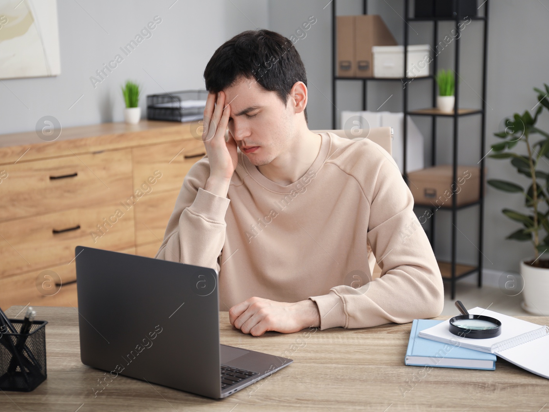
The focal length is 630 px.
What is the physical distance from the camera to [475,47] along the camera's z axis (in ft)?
12.1

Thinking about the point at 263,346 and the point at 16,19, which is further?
the point at 16,19

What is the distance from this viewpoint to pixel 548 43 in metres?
3.42

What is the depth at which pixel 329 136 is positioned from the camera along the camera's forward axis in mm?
1754

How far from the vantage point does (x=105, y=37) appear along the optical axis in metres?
3.52

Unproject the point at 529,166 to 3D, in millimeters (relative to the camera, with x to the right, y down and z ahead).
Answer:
(1388, -217, 3402)

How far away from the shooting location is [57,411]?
972 mm

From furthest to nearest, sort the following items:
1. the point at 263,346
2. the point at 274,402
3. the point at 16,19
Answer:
the point at 16,19
the point at 263,346
the point at 274,402

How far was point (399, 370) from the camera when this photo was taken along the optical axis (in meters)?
1.09

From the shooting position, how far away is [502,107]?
3.62 metres

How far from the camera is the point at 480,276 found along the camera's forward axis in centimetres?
378

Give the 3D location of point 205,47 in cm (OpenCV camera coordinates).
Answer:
(-45, -102, 405)

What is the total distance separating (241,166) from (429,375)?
849 mm

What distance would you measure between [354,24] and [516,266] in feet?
5.70

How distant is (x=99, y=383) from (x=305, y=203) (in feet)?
2.48

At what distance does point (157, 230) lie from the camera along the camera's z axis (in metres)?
3.34

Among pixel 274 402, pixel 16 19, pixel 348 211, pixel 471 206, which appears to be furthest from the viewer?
pixel 471 206

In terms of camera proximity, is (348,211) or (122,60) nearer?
(348,211)

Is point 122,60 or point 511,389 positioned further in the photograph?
point 122,60

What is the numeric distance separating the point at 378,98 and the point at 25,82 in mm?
2129

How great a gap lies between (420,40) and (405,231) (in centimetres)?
267

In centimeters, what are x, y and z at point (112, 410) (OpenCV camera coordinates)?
(-25, 32, 97)

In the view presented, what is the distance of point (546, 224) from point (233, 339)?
104 inches
